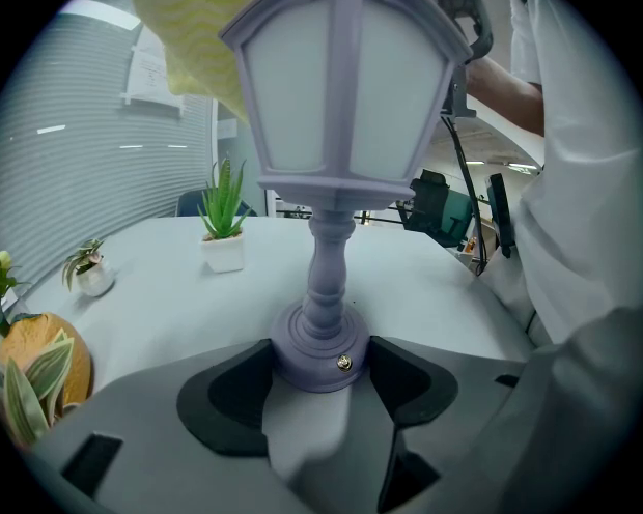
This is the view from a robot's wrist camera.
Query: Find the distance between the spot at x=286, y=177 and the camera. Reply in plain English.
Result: Depth: 3.9 centimeters.
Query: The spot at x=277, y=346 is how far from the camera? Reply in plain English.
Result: 9.9 centimeters, roughly.
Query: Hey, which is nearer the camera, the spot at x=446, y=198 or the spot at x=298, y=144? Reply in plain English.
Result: Should be the spot at x=298, y=144.
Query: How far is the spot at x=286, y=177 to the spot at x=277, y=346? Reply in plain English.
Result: It comes to 10.7 centimeters.
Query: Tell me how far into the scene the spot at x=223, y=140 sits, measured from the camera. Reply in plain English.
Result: The camera is 133.3 centimeters from the spot at x=223, y=140.
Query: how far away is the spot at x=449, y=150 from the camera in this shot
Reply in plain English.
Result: I'd say 211.7 centimeters.
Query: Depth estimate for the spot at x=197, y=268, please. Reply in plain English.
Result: Approximately 18.2 centimeters.
